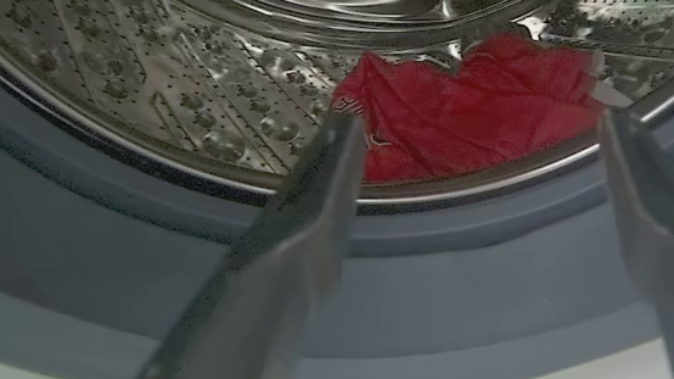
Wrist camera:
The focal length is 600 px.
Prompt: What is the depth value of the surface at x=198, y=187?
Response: About 27.0 cm from the camera.

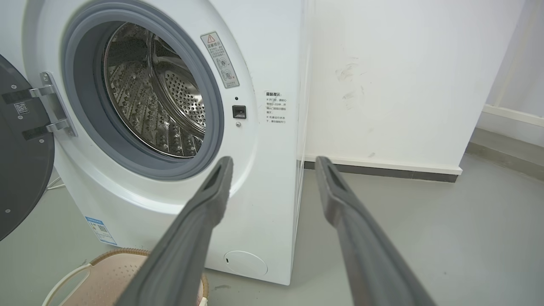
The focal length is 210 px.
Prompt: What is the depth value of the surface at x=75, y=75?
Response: About 39.2 cm from the camera.

